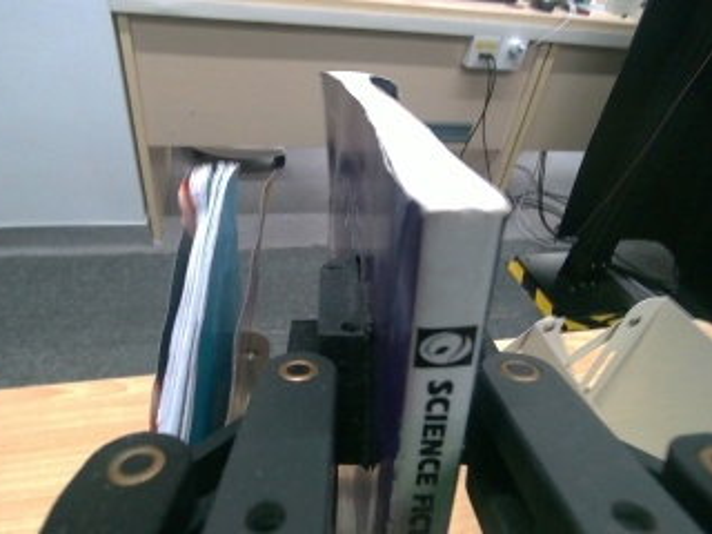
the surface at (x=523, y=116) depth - 1.56 meters.
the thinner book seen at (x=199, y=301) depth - 0.13 meters.
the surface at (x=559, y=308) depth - 1.52 meters.
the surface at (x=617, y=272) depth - 1.65 meters.
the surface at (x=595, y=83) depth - 1.54 meters.
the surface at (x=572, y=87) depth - 1.54 meters.
